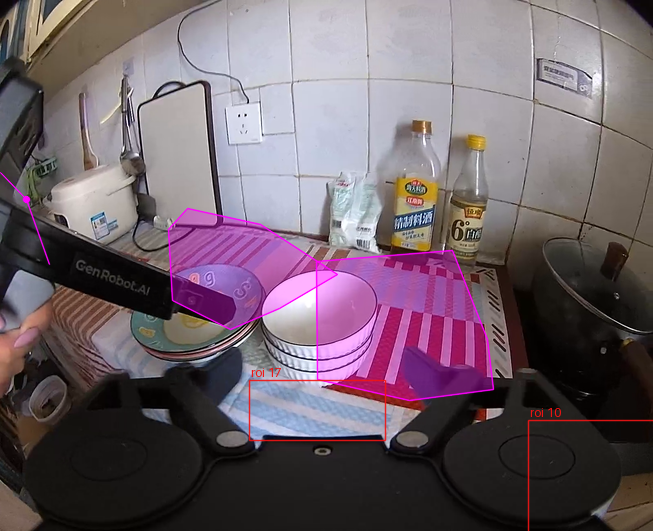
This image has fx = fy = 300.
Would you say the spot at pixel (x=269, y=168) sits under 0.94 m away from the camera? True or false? true
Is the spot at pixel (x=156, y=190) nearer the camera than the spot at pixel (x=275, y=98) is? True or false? false
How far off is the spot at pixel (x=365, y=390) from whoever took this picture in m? 0.330 m
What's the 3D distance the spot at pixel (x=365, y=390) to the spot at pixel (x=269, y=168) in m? 0.507 m
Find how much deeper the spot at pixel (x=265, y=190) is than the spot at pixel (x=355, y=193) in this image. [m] 0.088 m
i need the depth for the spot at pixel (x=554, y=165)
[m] 0.404 m
